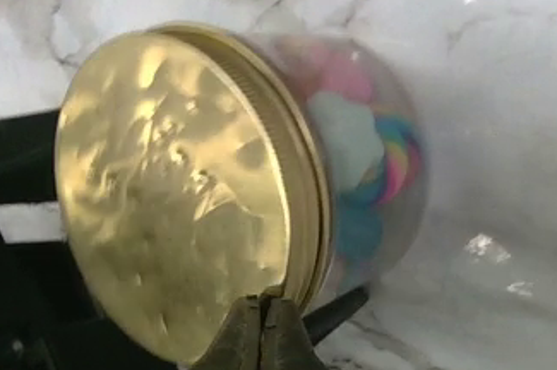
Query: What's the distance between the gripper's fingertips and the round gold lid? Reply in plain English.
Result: Straight-line range from the fingertips to the round gold lid: 0.035 m.
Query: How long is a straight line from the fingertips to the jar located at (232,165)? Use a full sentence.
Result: The distance from the fingertips to the jar located at (232,165) is 0.034 m.
